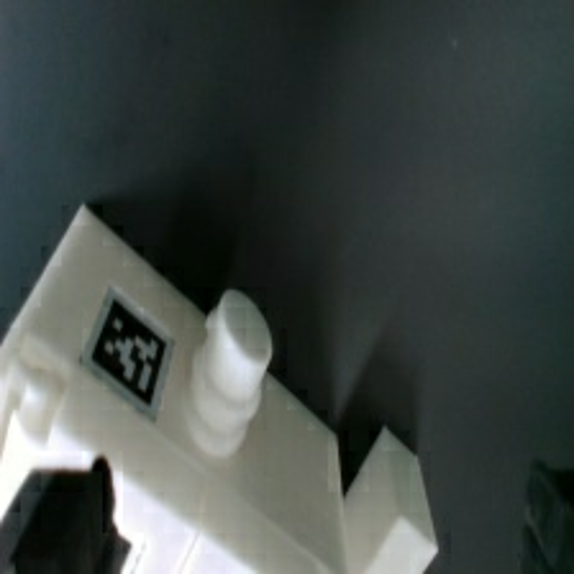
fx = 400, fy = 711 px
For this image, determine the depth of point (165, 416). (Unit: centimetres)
Approx. 13.2 centimetres

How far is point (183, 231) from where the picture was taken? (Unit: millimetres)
Approx. 158 millimetres

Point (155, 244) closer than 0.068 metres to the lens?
No

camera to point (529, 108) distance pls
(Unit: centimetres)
Approx. 14.5 centimetres

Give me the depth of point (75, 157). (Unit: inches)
Approx. 5.9 inches

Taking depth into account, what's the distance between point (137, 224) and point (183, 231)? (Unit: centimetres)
Approx. 1.8 centimetres

